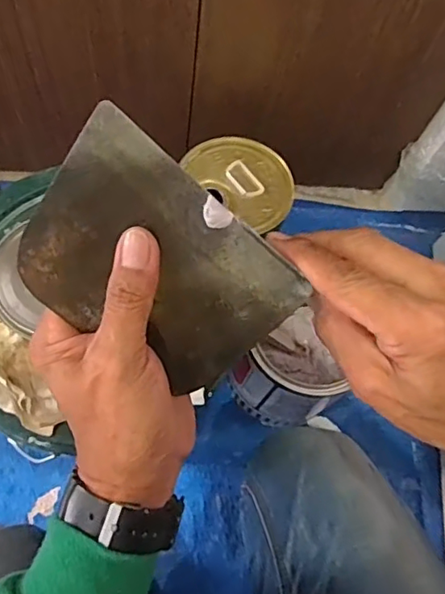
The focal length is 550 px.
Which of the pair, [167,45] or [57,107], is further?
[57,107]

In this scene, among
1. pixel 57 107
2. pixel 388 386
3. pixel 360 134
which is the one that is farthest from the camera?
pixel 360 134

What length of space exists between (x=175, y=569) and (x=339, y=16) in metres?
0.72

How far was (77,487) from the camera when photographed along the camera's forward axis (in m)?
0.28

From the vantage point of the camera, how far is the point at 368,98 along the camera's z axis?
2.680 feet

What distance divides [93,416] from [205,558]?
57.7 centimetres

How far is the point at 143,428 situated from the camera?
0.875 feet

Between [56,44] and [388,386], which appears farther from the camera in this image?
[56,44]

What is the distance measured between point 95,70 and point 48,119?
13.2 cm

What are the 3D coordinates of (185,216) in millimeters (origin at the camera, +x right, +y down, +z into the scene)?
(-20, -41, 281)

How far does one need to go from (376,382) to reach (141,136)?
168 mm

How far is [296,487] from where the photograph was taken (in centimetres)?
56.5

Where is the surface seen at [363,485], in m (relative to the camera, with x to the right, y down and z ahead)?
(0.132, 0.179, 0.569)

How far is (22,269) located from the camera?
27.0 cm

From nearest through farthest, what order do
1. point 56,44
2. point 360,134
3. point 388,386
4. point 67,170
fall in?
point 67,170 < point 388,386 < point 56,44 < point 360,134

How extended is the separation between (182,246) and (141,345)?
0.183 feet

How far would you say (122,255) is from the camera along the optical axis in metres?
0.27

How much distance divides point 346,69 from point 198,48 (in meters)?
0.20

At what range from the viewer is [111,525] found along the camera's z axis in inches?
10.62

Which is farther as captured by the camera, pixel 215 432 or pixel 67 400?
pixel 215 432

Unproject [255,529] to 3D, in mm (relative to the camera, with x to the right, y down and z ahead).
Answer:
(30, 226, 570)

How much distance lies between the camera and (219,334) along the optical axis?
0.996 ft

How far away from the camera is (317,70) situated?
0.75 m
